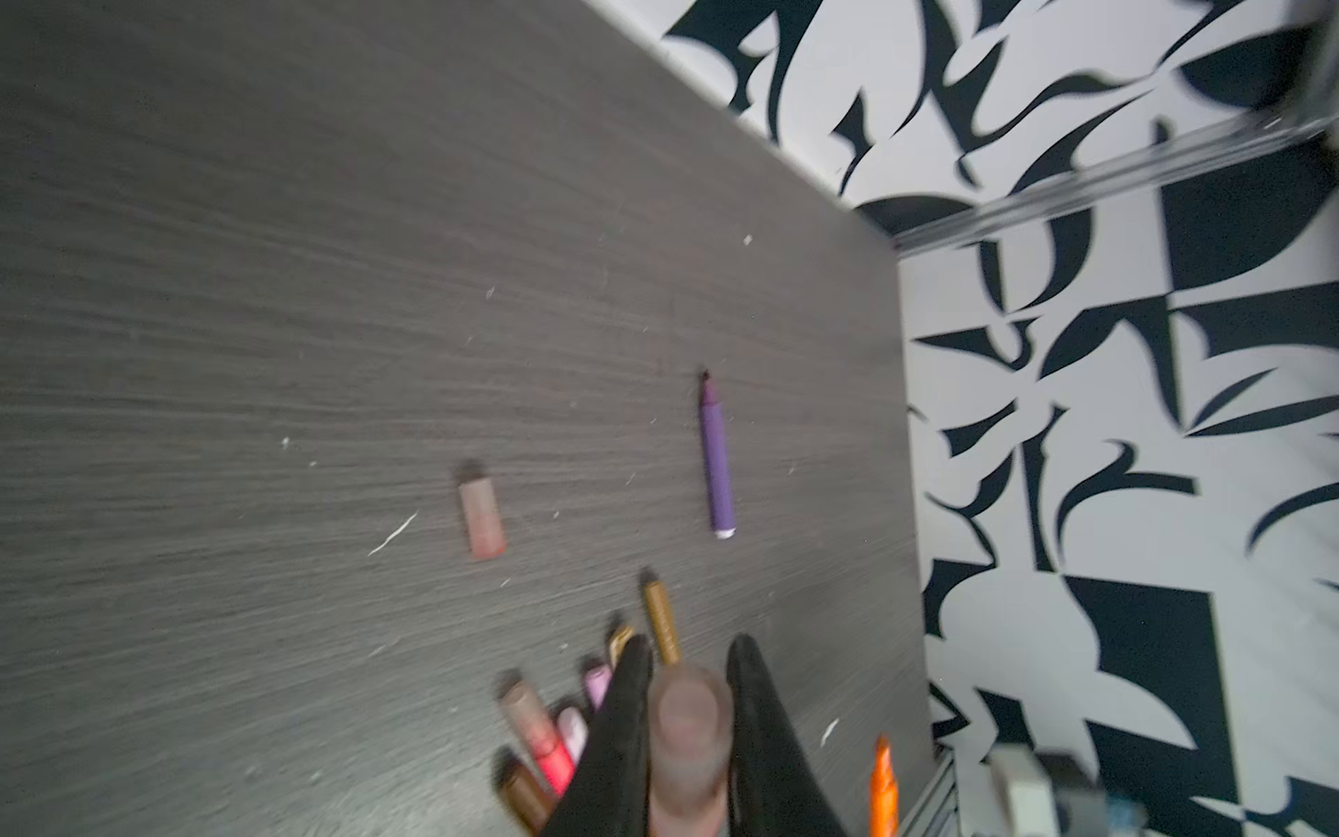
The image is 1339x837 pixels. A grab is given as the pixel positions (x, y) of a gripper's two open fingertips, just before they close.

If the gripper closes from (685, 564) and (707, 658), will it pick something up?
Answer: No

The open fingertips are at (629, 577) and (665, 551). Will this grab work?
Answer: No

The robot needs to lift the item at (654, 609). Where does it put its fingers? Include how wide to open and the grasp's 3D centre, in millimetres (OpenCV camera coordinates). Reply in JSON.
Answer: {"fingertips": [[633, 619], [669, 591]], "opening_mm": 34, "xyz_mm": [-24, 131, 320]}

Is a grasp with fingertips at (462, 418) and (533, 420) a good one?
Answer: No

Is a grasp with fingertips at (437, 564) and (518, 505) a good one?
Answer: Yes

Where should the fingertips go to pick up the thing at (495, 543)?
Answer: [[439, 534], [508, 505]]

